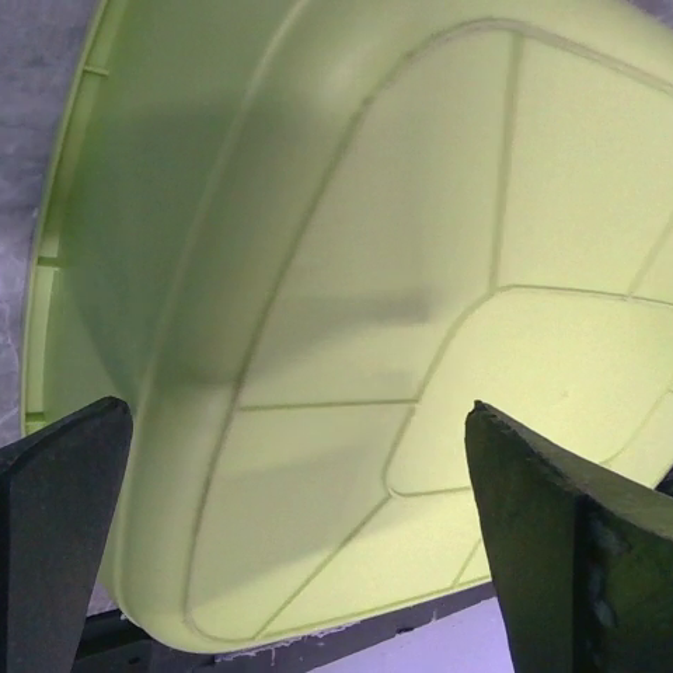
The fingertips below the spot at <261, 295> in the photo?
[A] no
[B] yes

B

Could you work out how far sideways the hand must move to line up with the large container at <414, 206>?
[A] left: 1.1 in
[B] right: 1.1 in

B

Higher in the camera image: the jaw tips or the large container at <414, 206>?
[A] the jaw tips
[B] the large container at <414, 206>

B

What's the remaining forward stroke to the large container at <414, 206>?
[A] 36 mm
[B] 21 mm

A

